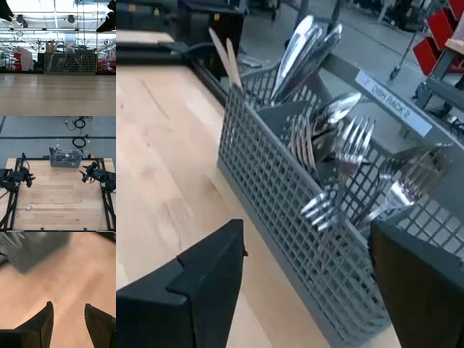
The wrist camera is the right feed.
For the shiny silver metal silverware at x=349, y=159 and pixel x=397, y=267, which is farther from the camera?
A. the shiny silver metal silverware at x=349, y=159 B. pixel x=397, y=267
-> A. the shiny silver metal silverware at x=349, y=159
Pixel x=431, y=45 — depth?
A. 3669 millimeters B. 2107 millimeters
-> A. 3669 millimeters
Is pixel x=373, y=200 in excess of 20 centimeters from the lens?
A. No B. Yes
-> B. Yes
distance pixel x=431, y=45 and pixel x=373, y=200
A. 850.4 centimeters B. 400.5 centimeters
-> B. 400.5 centimeters
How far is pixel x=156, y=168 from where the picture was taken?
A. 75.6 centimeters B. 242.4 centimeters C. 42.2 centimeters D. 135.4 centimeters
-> C. 42.2 centimeters
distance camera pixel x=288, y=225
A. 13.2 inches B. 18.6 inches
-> A. 13.2 inches
